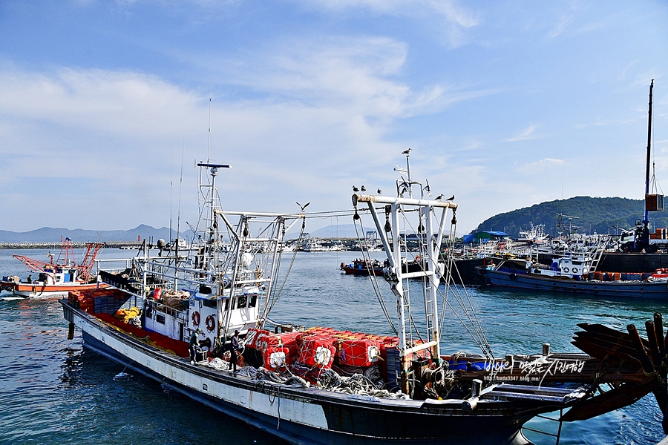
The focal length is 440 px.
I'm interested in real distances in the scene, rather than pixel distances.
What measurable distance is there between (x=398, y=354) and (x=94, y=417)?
10426 mm

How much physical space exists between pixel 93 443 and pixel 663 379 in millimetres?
14262

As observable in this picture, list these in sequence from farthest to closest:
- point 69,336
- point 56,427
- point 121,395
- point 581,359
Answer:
1. point 69,336
2. point 121,395
3. point 56,427
4. point 581,359

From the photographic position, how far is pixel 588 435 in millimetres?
12750

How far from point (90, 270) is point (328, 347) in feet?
144

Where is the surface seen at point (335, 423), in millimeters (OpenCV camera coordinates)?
(45, 4937, 10711)

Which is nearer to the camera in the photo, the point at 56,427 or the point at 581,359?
the point at 581,359

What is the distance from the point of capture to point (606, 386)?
52.5ft

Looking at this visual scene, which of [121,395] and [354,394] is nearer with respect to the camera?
[354,394]

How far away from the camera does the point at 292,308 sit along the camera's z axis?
1465 inches

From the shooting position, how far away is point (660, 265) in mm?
48500

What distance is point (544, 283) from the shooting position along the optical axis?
4575 cm

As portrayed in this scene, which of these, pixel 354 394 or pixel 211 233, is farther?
pixel 211 233

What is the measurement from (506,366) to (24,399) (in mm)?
16681

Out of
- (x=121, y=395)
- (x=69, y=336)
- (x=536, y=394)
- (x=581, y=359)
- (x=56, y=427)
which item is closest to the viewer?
(x=536, y=394)

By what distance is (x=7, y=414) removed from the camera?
577 inches

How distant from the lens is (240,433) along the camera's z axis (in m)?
12.8

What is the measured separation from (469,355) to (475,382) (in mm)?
3427

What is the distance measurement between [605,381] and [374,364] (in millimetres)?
5374

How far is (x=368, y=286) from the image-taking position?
55969 millimetres

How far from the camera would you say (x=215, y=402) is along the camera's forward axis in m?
14.1

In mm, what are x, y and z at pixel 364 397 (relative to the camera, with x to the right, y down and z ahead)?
(724, 4128, 10281)

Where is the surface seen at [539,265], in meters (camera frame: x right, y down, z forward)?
(24.04, 5.09, 51.22)
